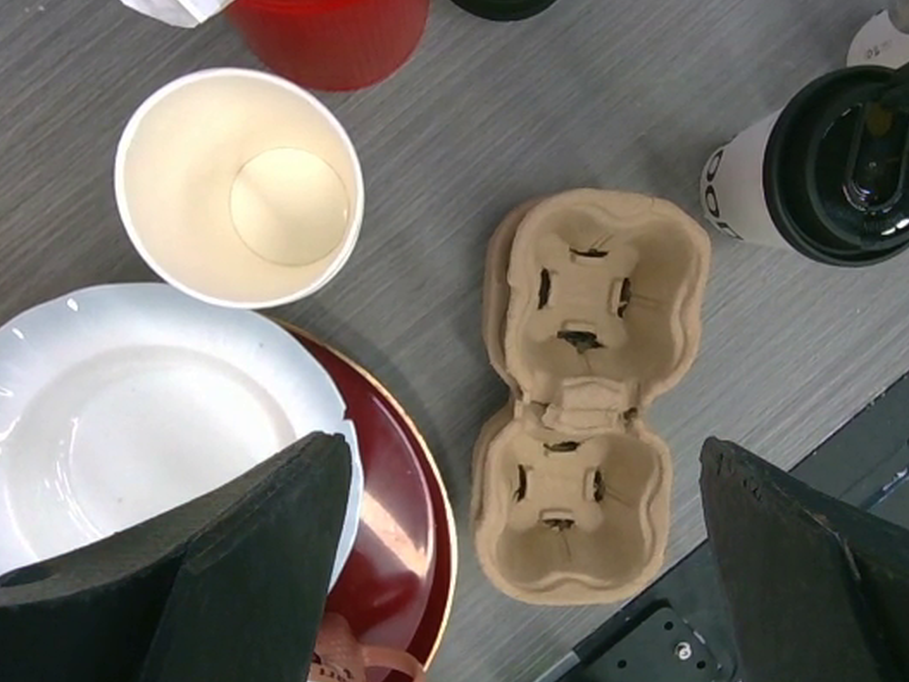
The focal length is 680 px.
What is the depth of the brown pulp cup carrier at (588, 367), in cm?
34.8
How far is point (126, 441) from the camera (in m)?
0.366
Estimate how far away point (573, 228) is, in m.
0.340
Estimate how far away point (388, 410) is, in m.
0.385
